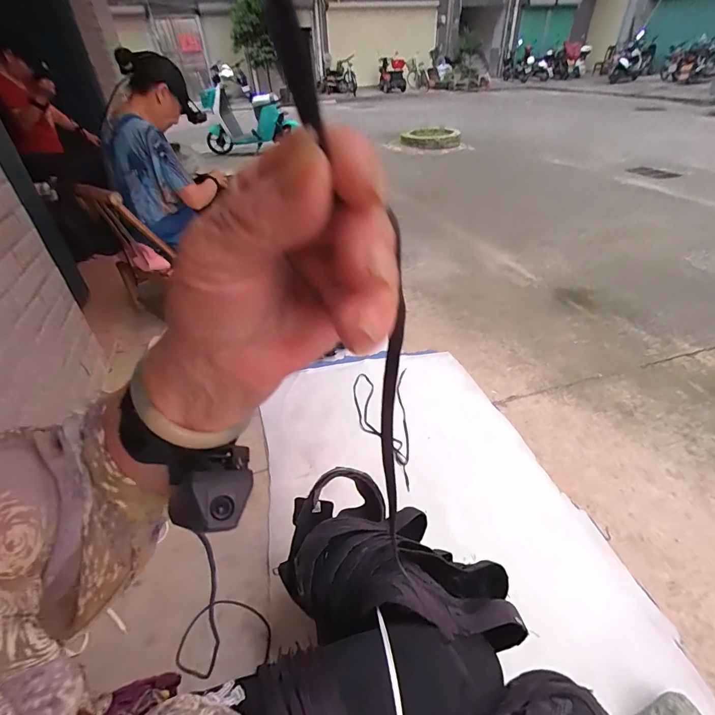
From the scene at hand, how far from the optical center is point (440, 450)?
1.167m

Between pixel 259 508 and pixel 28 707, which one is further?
pixel 259 508

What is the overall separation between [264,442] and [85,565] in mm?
965

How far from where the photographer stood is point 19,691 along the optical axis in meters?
0.183

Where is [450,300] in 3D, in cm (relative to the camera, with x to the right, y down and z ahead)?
(45.8, -27.8, 190.4)

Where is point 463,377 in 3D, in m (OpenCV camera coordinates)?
(0.392, 0.072, 1.437)

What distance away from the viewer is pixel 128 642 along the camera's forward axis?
2.576 ft

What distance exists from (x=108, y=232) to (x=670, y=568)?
202.3 cm

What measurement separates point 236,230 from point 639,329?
6.961 feet

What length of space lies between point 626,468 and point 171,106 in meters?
1.905

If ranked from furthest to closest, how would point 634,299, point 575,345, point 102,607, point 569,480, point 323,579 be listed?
point 634,299
point 575,345
point 569,480
point 323,579
point 102,607

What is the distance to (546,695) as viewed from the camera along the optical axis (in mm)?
419

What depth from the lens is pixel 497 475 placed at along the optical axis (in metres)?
1.084

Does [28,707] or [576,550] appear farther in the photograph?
[576,550]

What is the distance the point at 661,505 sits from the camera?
3.436 ft

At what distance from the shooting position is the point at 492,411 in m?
1.311

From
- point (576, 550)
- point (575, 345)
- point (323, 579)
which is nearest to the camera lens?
point (323, 579)

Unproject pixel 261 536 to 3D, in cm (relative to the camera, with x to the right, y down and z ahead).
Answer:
(-24.4, 45.5, 98.8)

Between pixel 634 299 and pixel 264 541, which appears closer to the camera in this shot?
pixel 264 541

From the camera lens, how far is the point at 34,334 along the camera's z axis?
1.028m

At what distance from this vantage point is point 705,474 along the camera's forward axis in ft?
3.742

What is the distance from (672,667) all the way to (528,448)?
1.828 feet

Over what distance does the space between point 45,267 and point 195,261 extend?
1348mm
